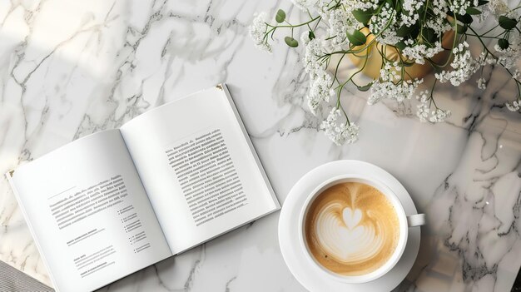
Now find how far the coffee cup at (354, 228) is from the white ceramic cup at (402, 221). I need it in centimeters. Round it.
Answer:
It's about 5 centimeters.
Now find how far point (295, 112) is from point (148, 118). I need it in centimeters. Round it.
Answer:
It's about 15 centimeters.
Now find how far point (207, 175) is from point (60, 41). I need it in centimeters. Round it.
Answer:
It's about 22 centimeters.
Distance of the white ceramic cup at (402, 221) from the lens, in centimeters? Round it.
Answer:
It's 75 centimeters away.
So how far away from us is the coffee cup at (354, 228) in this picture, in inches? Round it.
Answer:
About 31 inches from the camera.
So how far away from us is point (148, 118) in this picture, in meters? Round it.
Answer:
Point (148, 118) sits about 0.82 meters away.
